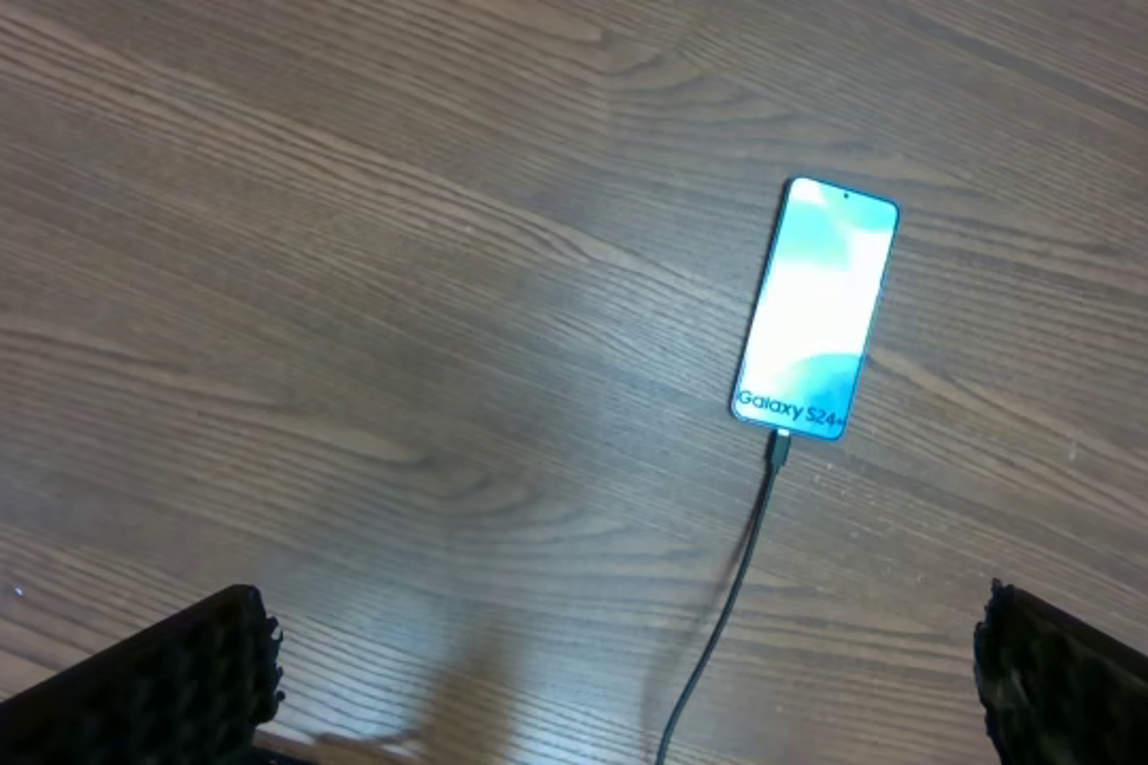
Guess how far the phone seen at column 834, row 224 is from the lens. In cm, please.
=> 43.2 centimeters
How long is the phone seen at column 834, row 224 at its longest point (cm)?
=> 15.4 centimeters
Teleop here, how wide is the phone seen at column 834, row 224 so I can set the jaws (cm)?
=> 7.4 centimeters
